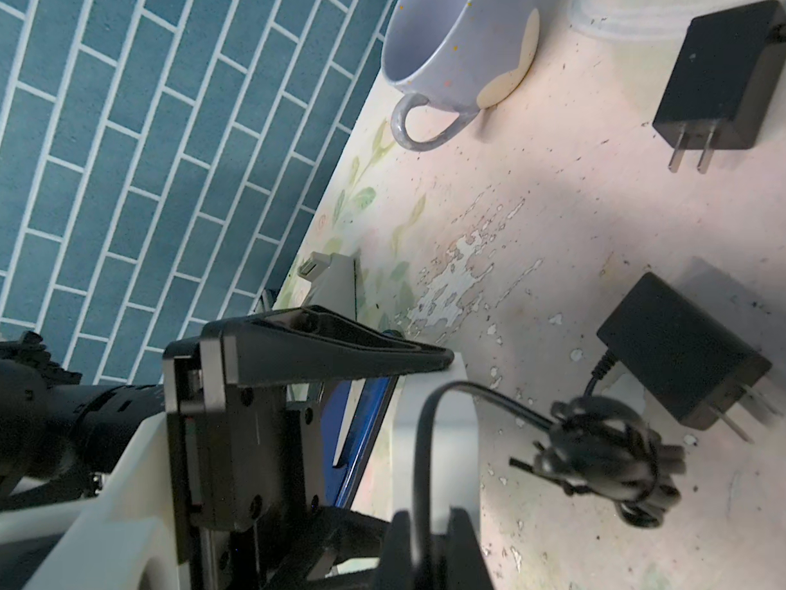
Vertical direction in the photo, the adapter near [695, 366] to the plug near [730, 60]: up.
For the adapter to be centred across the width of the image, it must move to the left.
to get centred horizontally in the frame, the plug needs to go left.
